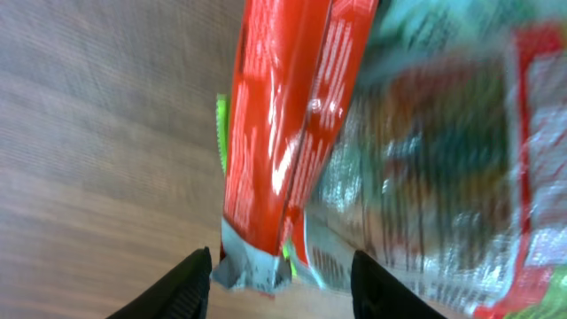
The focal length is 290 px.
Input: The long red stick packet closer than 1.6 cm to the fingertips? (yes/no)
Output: no
